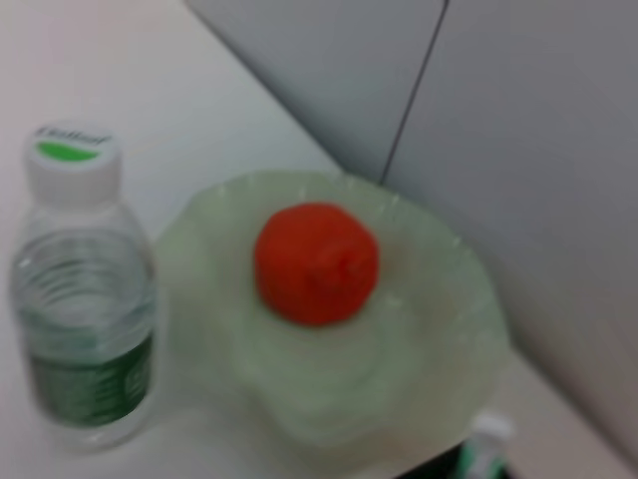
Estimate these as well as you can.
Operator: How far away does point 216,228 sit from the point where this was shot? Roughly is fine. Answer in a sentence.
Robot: That's 39 cm.
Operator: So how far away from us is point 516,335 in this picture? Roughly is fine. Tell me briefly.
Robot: Somewhere near 45 cm.
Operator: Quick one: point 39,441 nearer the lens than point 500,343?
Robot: yes
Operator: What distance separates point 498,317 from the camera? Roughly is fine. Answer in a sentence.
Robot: I'd say 38 cm.
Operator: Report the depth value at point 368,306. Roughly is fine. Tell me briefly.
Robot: 42 cm.
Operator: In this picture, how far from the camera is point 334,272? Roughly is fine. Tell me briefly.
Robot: 36 cm, roughly.
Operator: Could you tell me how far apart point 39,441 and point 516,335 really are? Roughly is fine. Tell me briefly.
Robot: Close to 32 cm.
